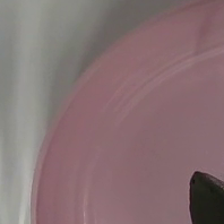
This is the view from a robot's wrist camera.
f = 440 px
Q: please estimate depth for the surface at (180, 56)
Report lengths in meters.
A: 0.182 m.
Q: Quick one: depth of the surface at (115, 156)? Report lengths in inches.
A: 8.0 in.
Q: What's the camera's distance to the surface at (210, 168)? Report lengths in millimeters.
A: 193 mm.
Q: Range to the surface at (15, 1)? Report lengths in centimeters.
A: 21.2 cm.
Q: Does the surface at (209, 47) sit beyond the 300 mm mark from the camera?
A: No.
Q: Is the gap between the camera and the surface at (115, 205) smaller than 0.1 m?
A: No.
